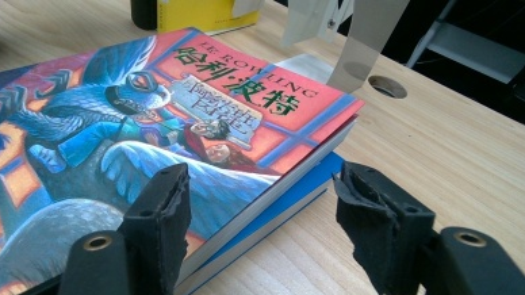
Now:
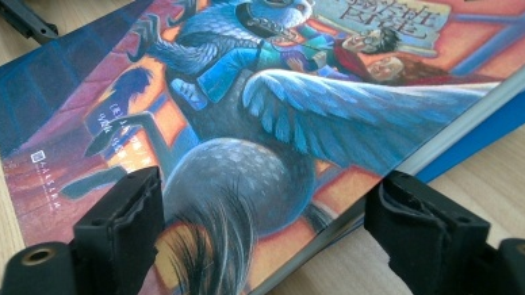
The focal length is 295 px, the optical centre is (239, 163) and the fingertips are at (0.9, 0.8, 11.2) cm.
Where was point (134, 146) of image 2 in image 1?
out of view
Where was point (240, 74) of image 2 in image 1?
[102, 143]
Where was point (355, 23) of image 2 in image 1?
[201, 113]
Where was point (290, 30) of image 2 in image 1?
[151, 111]
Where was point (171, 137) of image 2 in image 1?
[20, 198]
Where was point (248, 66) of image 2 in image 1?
[110, 137]
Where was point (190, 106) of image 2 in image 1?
[46, 169]
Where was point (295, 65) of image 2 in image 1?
[152, 140]
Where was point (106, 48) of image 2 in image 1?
out of view
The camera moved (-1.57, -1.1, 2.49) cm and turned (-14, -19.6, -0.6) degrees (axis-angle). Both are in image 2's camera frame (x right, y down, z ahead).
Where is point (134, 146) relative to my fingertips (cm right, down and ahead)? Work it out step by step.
In image 1: out of view, so can't triangulate
Depth by eye ≈ 12.0 cm
Right of the camera = (x - centre x) · depth / focal length = (134 - 239) · 12.0 / 295 = -4.3 cm
Down from the camera = (y - centre y) · depth / focal length = (146 - 163) · 12.0 / 295 = -0.7 cm
Offset = (right, down, depth) - fingertips = (-4.3, -0.7, 12.0) - (0.9, 0.8, 11.2) = (-5.2, -1.5, 0.8) cm
Between the fingers? no
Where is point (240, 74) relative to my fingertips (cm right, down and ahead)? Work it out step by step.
In image 1: (102, 143)
Lens distortion: small
With the camera's turn undone = (102, 143) rotated by (14, 19.6, 0.6) degrees = (209, 72)
Disparity in x = 209 - 240 = -31 px
Pixels from centre = 209 - 239 = -30 px
Depth = (focal length · move right - pixels from centre · move ahead) / disparity = (295 · (-1.57) - (-30) · 2.49) / (-31) = (-463.15 - (-74.7)) / (-31) = -388.45 / (-31) = 12.5 cm
Right of the camera = (x - centre x) · depth / focal length = (240 - 239) · 12.5 / 295 = 0.0 cm
Down from the camera = (y - centre y) · depth / focal length = (74 - 163) · 12.5 / 295 = -3.8 cm
Offset = (right, down, depth) - fingertips = (0.0, -3.8, 12.5) - (0.9, 0.8, 11.2) = (-0.9, -4.6, 1.3) cm
Between the fingers? no
